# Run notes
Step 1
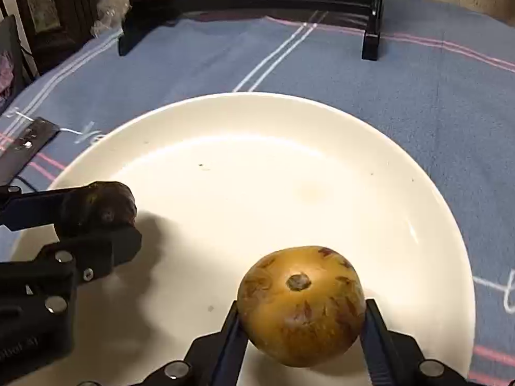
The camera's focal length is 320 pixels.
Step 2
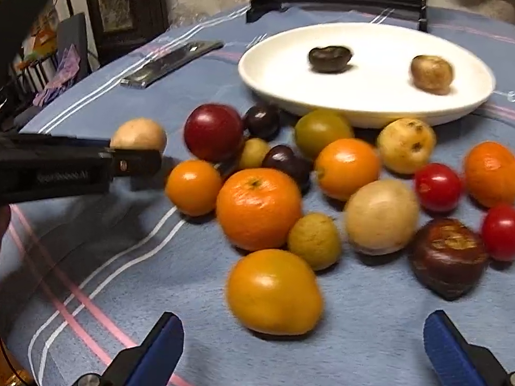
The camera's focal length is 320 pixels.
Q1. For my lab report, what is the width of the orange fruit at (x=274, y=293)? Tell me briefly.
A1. It measures about 4.0 cm.

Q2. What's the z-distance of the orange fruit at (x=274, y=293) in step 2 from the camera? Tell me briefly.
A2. Its depth is about 12.1 cm.

